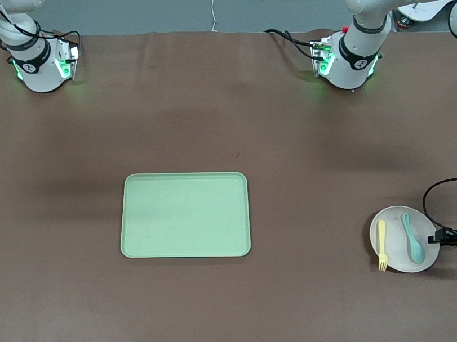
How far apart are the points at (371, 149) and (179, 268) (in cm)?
72.9
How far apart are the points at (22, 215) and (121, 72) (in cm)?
60.3
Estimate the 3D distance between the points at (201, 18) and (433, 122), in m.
1.775
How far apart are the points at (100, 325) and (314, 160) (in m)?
0.819
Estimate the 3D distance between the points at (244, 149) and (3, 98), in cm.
85.3
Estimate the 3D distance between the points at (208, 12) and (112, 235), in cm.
200.2
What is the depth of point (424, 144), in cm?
120.8
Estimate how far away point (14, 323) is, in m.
1.031
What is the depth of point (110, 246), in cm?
110.7
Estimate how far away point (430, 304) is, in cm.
102.7
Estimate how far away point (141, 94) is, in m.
1.287
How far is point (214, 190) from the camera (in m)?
1.155
